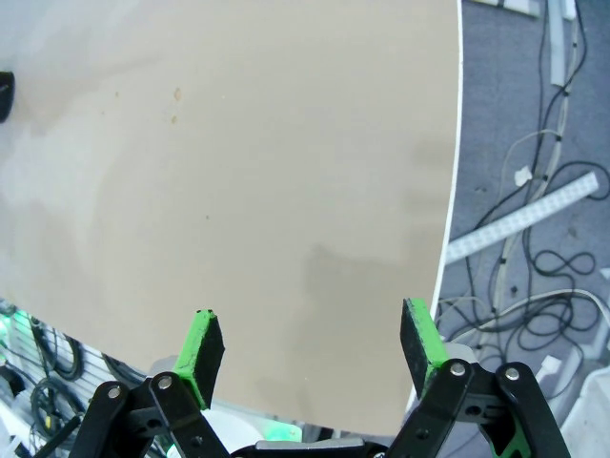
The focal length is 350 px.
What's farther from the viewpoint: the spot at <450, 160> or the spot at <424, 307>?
the spot at <450, 160>
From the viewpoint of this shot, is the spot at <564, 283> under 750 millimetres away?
no
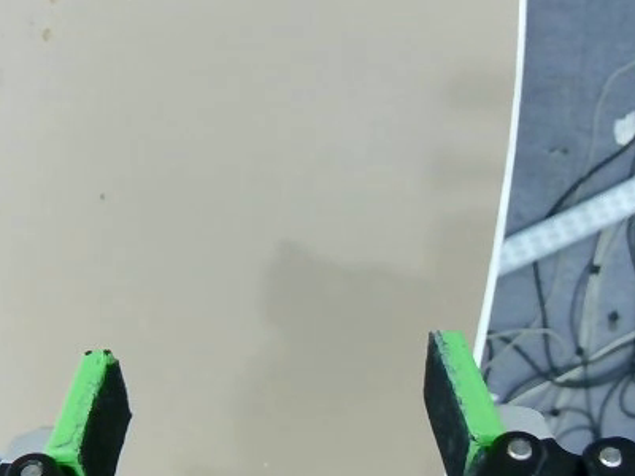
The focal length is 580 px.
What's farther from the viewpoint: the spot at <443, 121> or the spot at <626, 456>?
the spot at <443, 121>
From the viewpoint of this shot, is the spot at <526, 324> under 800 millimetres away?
no
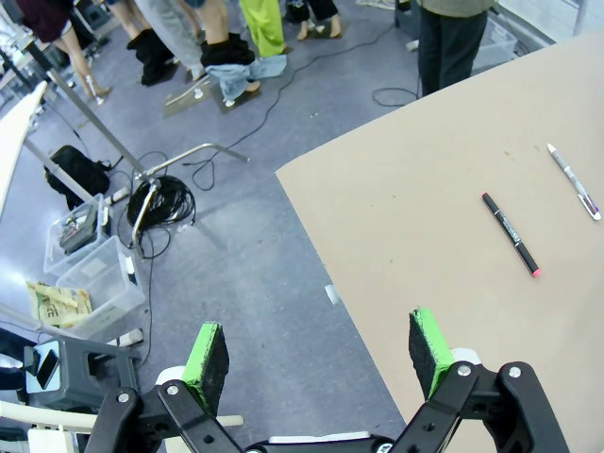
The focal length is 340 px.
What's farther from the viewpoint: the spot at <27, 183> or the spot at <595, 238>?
the spot at <27, 183>
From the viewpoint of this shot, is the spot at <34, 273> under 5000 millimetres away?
yes
